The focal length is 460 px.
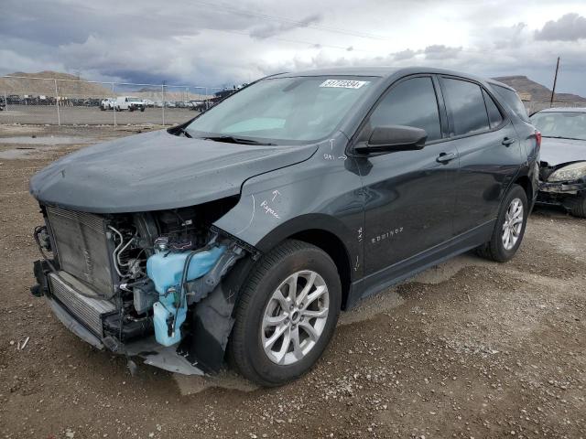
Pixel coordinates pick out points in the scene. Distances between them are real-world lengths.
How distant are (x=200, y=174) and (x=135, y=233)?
1.52ft

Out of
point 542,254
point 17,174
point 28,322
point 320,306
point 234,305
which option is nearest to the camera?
point 234,305

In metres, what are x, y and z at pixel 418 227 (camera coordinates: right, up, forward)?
(0.94, -0.06, 3.48)

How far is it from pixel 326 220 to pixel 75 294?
1.52 meters

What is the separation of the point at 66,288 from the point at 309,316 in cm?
147

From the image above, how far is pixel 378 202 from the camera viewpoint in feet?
10.0

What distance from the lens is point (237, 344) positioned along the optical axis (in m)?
2.47

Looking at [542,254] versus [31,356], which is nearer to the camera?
[31,356]

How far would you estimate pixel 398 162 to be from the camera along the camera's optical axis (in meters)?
3.26

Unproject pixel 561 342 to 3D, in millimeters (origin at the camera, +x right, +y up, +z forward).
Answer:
(1995, -914, 3447)

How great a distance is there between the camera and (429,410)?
2.64m

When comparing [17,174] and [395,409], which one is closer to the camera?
[395,409]

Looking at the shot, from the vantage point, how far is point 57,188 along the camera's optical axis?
8.53 feet

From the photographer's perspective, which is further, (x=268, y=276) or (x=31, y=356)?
(x=31, y=356)

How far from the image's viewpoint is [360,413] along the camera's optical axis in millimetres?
2590

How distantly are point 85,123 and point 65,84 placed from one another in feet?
26.3

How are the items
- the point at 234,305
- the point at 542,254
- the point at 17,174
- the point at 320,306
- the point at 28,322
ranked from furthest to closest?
the point at 17,174
the point at 542,254
the point at 28,322
the point at 320,306
the point at 234,305

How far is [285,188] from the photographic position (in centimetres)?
257

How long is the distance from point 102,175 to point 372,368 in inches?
79.8

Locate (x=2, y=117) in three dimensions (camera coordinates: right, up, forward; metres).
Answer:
(-15.43, 5.42, 24.64)

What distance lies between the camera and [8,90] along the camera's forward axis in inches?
2660

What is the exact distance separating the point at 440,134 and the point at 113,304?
2744 mm

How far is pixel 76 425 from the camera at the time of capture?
245cm
